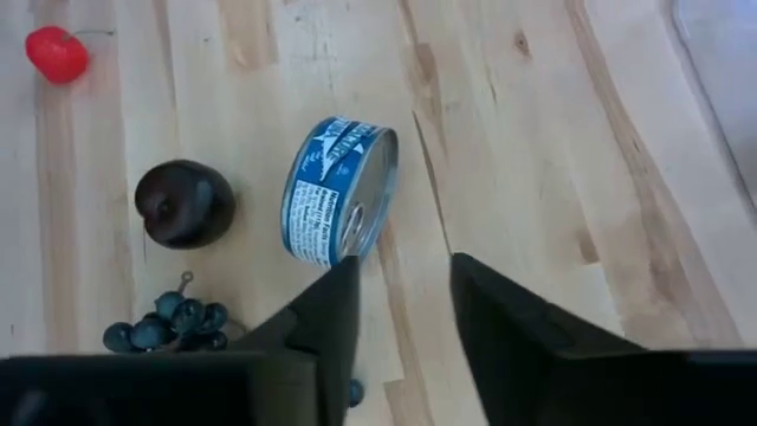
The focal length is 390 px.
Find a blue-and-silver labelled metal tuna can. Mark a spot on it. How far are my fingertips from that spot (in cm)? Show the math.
Where the fingertips would meet: at (414, 275), depth: about 10.9 cm
Blue-and-silver labelled metal tuna can: at (343, 175), depth: about 17.7 cm
Forward = object depth - fingertip depth = 17.7 - 10.9 = 6.8 cm
Right of the fingertips: about -2.6 cm
Down from the fingertips: about -3.4 cm
Total distance = sqrt(forward^2 + right^2 + down^2) = sqrt(6.8^2 + (-2.6)^2 + (-3.4)^2) = 8.0 cm
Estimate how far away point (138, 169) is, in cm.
29.0
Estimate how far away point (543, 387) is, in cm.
6.2
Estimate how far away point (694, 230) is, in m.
0.228
